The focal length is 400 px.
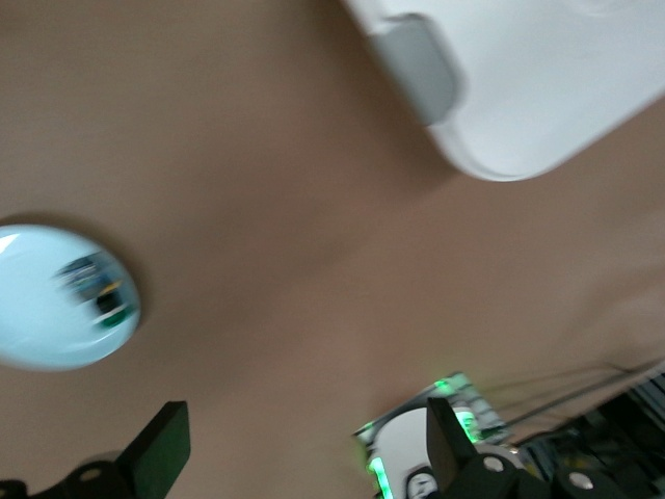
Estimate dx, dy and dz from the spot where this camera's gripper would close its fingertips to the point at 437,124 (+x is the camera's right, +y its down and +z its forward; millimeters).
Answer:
(78, -149, 103)

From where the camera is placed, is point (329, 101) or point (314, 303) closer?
point (329, 101)

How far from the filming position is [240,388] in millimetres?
557

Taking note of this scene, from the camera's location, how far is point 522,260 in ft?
1.68

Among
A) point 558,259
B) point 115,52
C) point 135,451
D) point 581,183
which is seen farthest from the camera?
point 558,259

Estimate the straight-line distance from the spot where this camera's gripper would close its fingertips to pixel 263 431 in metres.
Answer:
0.50

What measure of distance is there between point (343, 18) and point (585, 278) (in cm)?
44.8

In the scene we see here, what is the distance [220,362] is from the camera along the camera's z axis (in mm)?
530

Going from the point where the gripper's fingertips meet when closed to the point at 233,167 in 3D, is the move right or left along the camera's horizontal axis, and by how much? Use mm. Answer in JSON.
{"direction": "left", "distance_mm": 94}

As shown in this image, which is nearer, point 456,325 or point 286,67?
point 286,67

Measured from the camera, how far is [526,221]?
48.5cm

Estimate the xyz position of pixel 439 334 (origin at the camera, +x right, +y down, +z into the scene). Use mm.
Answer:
(142, 110, 554)

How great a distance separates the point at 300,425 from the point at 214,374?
0.534 feet

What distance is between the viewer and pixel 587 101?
267mm

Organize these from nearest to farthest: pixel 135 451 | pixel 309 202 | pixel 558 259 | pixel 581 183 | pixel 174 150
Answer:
pixel 135 451, pixel 174 150, pixel 309 202, pixel 581 183, pixel 558 259

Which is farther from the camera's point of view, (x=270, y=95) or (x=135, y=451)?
(x=270, y=95)

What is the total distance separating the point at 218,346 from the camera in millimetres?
517

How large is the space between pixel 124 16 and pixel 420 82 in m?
0.26

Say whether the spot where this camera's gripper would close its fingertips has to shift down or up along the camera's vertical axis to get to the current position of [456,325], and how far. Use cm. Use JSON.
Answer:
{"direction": "down", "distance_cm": 3.6}

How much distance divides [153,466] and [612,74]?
0.33 m

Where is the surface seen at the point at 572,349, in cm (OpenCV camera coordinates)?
(35.7, 14.5, 60.4)

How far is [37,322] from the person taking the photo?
0.46 metres

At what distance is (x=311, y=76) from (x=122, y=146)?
7.62 inches

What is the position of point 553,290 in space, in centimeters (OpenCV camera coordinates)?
(29.5, 4.9, 54.3)

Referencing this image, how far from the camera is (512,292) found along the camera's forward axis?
1.755 ft

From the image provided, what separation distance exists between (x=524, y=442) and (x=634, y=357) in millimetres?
231

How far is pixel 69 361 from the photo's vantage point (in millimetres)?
481
